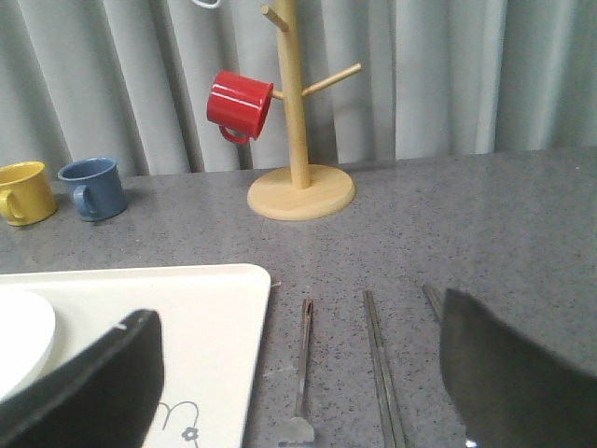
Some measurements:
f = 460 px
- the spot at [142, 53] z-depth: 65 cm
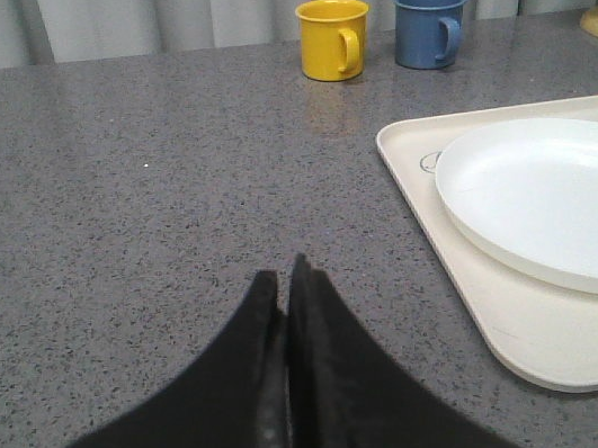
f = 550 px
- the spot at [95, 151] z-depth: 47 cm
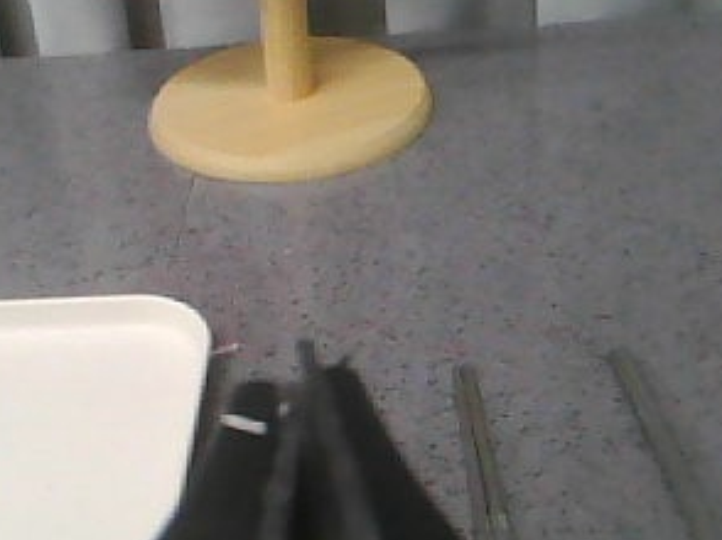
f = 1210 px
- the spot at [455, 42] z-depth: 69 cm
